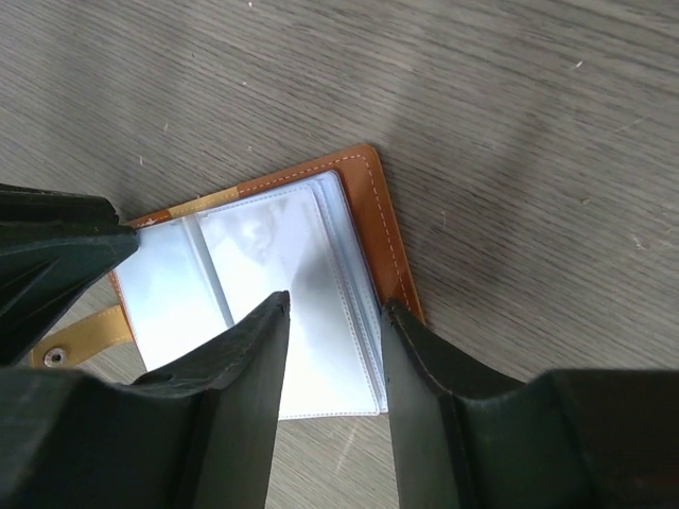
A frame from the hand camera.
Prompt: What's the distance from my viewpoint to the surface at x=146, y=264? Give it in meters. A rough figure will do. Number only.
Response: 0.19

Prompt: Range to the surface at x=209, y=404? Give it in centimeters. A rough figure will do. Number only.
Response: 6

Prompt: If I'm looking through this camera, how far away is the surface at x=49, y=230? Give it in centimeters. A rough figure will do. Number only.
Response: 15

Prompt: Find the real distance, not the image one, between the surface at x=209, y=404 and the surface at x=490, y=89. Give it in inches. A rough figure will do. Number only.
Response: 4

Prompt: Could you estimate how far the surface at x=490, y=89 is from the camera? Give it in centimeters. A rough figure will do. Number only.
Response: 12

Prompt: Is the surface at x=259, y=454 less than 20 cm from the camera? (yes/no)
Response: Yes

